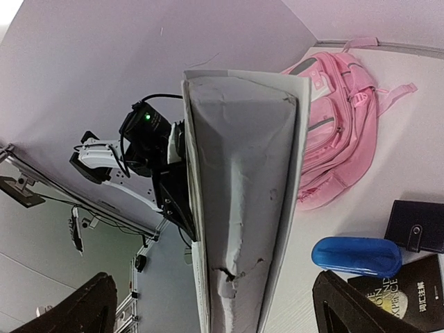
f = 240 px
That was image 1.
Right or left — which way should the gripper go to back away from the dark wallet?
Left
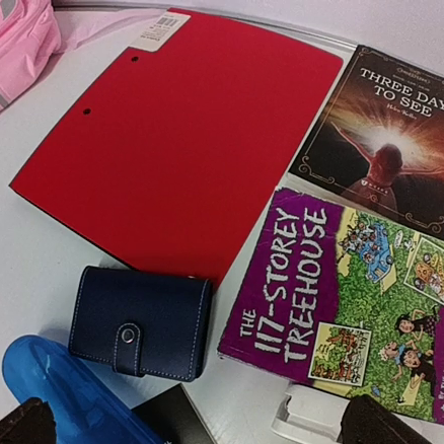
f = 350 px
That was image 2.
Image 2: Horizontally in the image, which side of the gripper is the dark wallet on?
Left
